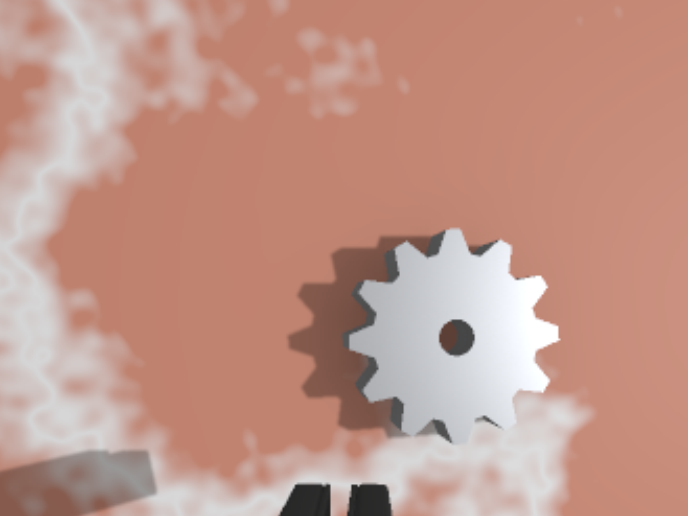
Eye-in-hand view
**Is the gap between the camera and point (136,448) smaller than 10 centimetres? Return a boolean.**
false

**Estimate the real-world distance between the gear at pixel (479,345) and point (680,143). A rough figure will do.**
8 centimetres

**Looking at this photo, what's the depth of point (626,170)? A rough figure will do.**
19 centimetres

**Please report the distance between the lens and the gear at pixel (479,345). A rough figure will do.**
17 centimetres

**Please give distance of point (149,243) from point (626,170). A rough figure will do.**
12 centimetres

